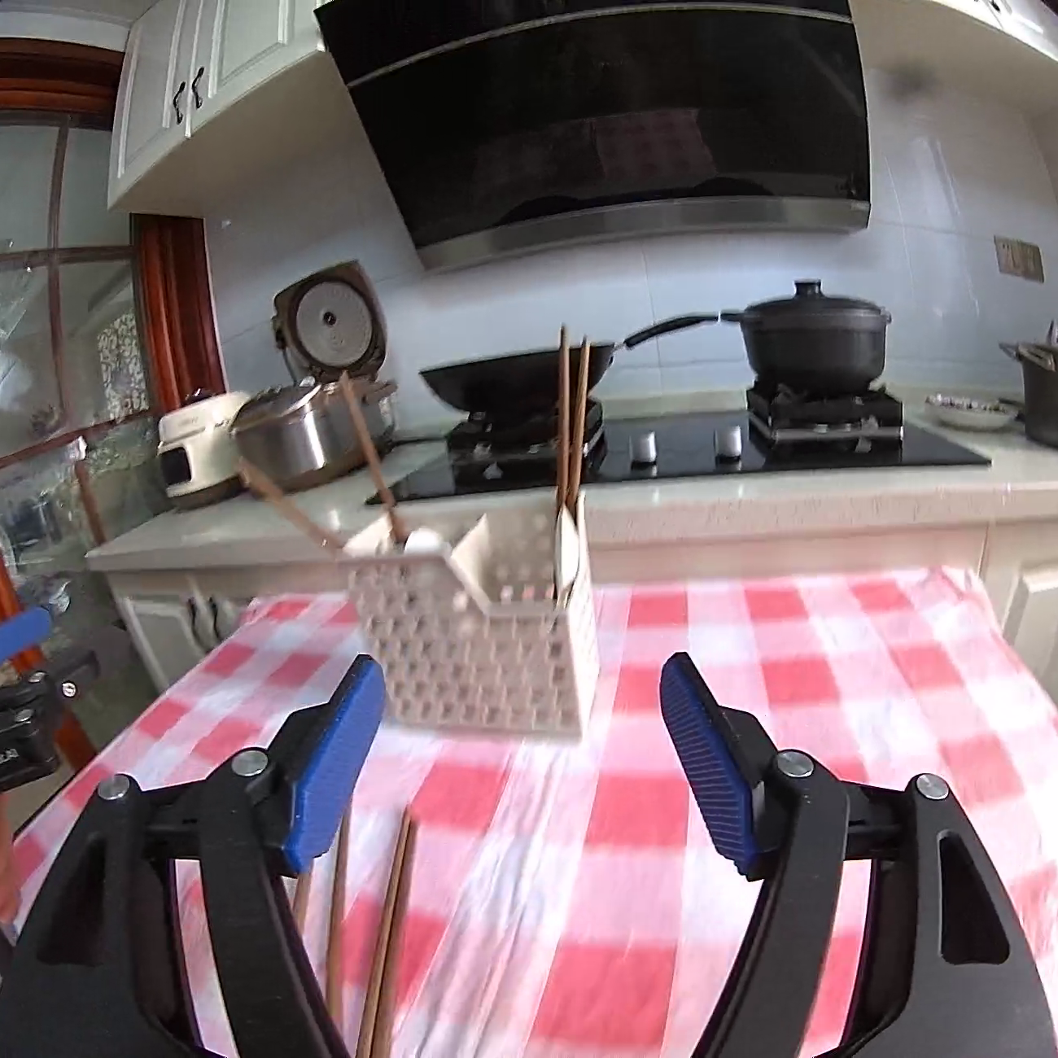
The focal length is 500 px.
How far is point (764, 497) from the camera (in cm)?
42.2
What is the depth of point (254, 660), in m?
0.48
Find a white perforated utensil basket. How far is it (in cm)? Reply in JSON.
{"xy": [474, 644], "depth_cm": 30.0}
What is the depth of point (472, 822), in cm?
26.3
